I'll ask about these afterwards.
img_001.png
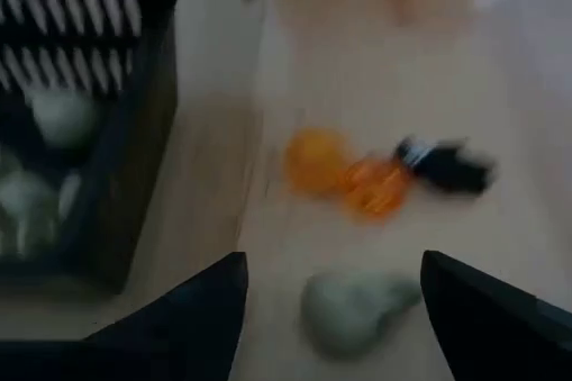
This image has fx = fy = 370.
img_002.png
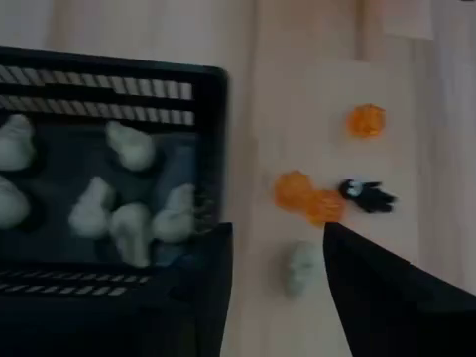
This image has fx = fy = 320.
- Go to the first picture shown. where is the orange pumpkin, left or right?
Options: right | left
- right
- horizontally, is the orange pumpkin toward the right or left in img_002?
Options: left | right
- right
